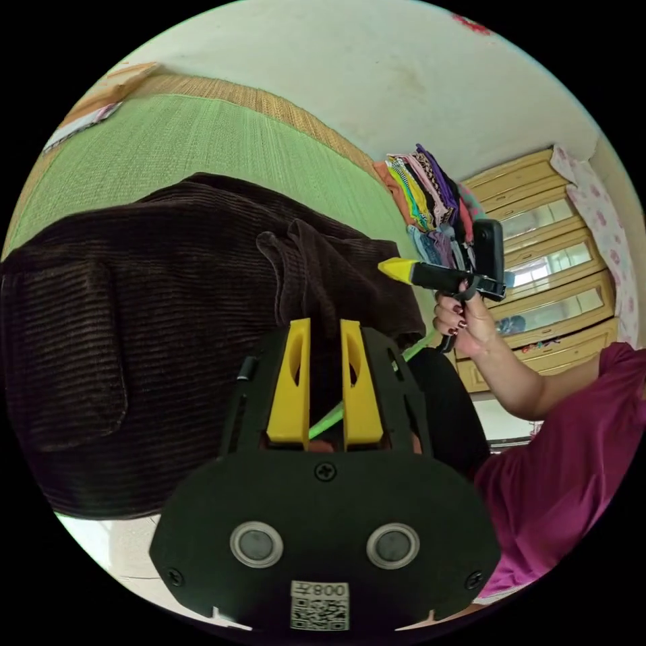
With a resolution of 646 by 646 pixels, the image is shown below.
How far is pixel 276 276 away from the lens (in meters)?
0.267

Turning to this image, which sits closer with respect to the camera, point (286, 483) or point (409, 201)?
point (286, 483)

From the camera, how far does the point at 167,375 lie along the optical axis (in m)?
0.147

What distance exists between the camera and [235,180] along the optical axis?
0.803ft

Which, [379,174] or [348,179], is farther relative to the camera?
[379,174]

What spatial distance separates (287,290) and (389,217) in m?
0.856

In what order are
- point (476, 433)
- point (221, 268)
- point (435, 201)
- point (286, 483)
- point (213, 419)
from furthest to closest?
1. point (435, 201)
2. point (476, 433)
3. point (221, 268)
4. point (213, 419)
5. point (286, 483)

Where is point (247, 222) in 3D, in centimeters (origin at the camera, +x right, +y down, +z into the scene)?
(-11.4, -15.3, 25.4)

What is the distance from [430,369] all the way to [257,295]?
58.1cm

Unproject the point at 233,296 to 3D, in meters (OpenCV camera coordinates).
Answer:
(-0.112, -0.034, 0.223)

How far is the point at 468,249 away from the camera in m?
1.169

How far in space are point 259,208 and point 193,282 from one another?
166 mm

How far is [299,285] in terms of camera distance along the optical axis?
0.260m

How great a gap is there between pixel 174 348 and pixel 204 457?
0.380 feet

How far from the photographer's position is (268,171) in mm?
367

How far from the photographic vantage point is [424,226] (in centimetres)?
113.0

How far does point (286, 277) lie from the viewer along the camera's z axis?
253 mm

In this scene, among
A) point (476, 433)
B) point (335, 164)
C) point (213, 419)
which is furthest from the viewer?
point (335, 164)

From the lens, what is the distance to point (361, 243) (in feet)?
1.340

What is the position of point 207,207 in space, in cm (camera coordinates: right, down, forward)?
(-15.9, -16.1, 20.6)

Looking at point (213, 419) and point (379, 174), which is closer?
point (213, 419)

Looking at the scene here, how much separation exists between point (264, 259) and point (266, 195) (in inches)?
5.15

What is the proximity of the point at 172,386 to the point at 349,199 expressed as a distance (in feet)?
2.347
